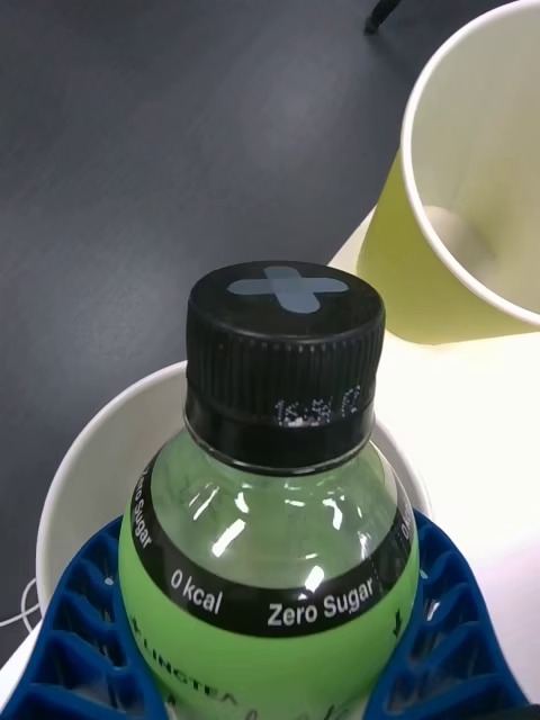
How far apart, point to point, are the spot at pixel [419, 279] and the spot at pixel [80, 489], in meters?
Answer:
0.25
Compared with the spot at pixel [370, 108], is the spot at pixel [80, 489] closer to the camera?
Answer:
Yes
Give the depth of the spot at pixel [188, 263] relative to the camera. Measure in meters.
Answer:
1.26
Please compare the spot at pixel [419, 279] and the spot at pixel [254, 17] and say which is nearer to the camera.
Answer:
spot at pixel [419, 279]
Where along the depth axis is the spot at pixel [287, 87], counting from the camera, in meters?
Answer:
1.34
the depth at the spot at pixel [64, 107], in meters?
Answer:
1.30
